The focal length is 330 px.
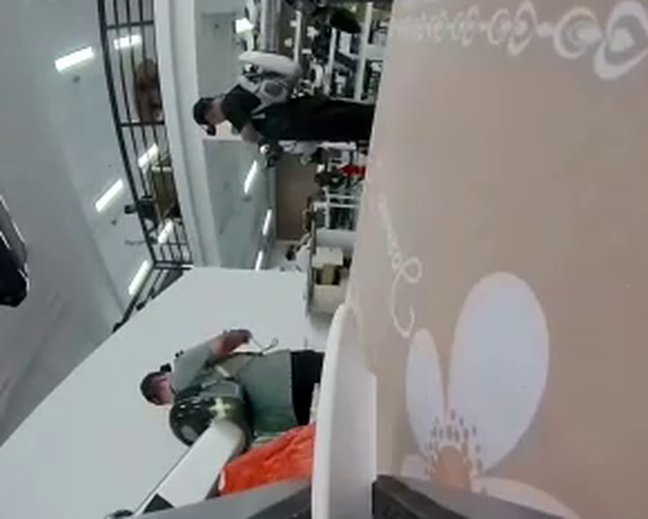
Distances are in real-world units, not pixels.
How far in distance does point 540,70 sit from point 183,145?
17.116 feet

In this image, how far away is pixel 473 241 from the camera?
130 mm

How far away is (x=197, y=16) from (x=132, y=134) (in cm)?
207.1

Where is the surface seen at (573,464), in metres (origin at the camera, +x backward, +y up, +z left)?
(-0.060, -0.049, -0.061)

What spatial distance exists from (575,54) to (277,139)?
7.597ft

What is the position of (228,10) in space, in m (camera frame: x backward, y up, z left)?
(-4.533, 3.733, 1.468)

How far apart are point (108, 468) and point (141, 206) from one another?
4553mm

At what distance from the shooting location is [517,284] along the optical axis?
9.7cm

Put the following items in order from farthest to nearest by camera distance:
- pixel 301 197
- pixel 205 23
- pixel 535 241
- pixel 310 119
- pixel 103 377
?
pixel 301 197, pixel 205 23, pixel 103 377, pixel 310 119, pixel 535 241

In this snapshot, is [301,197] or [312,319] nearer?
[312,319]

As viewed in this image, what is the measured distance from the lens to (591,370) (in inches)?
2.42

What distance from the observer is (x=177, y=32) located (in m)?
3.716

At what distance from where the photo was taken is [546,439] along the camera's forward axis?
0.234 feet

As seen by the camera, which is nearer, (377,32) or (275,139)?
(275,139)

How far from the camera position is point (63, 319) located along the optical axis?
622.5 cm

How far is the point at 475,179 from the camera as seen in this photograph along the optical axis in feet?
0.432

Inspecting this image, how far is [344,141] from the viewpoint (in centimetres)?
231.1

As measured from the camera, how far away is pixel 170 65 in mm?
3910

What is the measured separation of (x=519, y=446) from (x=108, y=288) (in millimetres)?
8408

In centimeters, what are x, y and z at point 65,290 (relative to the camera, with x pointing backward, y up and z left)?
(-612.9, -47.9, 531.6)

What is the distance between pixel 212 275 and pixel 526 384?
3.805 meters

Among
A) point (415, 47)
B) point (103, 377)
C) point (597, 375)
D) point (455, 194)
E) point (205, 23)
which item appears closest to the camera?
point (597, 375)

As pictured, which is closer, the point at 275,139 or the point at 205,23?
the point at 275,139
